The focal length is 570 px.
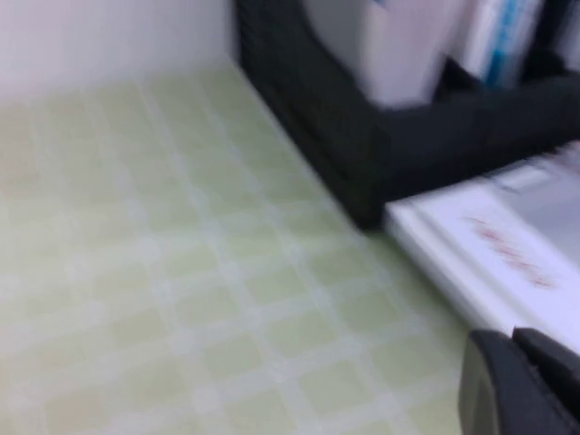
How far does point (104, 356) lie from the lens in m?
0.362

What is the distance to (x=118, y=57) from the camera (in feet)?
1.855

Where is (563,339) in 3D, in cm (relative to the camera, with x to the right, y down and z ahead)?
(15.1, 6.8, 32.1)

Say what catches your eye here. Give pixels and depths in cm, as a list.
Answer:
- book (515, 249): 37.3 cm

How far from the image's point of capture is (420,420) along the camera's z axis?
13.15 inches

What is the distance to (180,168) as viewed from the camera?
1.656 feet

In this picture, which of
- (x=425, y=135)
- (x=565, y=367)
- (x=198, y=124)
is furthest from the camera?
(x=198, y=124)

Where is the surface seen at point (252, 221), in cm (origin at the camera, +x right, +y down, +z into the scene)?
(-3.0, 0.3, 45.8)

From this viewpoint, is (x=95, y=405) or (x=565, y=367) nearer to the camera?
(x=565, y=367)

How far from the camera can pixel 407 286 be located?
0.410 m

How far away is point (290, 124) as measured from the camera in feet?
1.652

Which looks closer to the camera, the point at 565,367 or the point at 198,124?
the point at 565,367

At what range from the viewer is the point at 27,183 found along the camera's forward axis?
48.4cm

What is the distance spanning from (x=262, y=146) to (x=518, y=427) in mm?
470

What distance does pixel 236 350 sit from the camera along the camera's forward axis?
1.205 feet

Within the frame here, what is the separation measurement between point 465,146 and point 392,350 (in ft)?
0.498

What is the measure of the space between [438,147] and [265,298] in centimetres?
15.8

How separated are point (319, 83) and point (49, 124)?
276 millimetres
